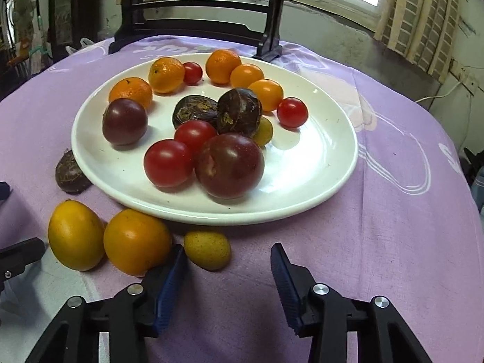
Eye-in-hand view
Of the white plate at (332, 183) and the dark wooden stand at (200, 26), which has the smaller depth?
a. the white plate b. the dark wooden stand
a

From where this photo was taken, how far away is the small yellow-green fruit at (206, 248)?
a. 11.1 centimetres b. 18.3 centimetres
a

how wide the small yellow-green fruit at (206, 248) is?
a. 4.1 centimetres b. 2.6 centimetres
b

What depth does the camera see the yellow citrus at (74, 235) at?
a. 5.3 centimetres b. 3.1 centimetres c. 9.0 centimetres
c

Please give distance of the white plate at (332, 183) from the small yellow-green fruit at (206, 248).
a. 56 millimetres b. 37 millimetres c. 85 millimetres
c

